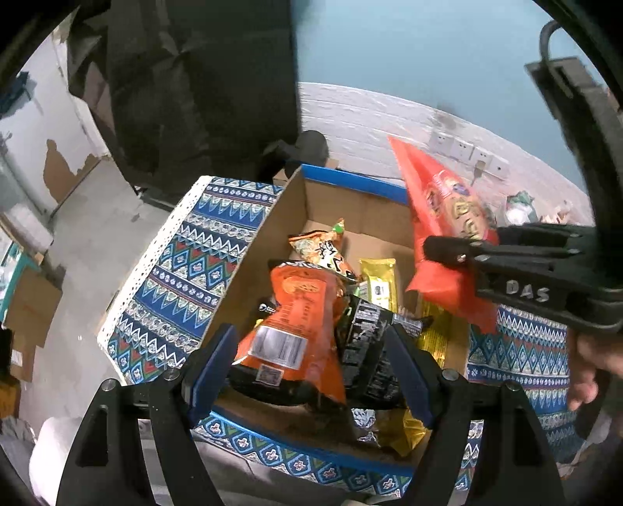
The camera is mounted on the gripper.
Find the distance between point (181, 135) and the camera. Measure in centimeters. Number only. 45.8
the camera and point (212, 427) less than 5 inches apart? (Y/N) N.
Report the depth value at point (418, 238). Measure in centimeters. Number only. 16.3
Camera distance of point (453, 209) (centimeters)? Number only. 13.8
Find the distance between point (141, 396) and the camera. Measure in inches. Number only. 2.3
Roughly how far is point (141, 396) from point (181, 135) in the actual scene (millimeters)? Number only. 592
